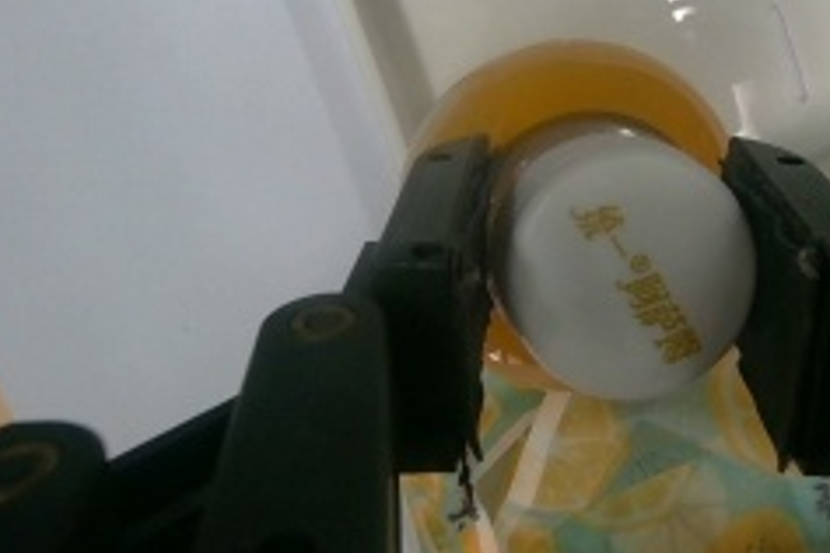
Do you think the white bottle cap at pixel (621, 250) is too wide for the gripper fingers if they open to 1 centimetre? Return a boolean. Answer: True
Determine whether the white bottle cap at pixel (621, 250) must move left or right to become horizontally centred in the image. Answer: Left
